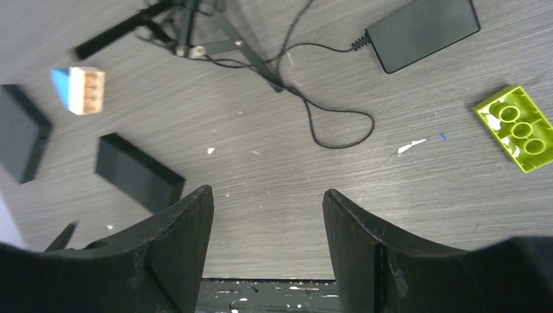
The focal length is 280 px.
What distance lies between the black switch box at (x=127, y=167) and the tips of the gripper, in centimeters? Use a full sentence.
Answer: Measured from the fingertips, the black switch box at (x=127, y=167) is 32.0 centimetres away.
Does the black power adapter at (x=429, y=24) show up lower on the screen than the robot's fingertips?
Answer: No.
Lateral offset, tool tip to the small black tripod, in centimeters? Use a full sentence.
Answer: The lateral offset of the small black tripod from the gripper fingertips is 8.4 centimetres left.
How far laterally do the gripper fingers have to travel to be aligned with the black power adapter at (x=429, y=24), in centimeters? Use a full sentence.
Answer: The lateral move that lines the hand up with the black power adapter at (x=429, y=24) is 12.3 centimetres right.
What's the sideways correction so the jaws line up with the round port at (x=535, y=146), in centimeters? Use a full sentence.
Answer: Seen from the wrist camera, the round port at (x=535, y=146) is offset from the fingertips by 21.2 centimetres right.
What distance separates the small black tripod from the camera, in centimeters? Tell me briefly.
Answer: The small black tripod sits 26.7 centimetres from the camera.
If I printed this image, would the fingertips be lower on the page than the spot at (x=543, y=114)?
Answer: Yes.
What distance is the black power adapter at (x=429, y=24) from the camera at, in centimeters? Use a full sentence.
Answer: The range from the camera to the black power adapter at (x=429, y=24) is 21.4 centimetres.
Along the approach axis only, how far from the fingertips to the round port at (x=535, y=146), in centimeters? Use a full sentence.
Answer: The fingertips would draw level with the round port at (x=535, y=146) after a forward move of 6.8 centimetres.
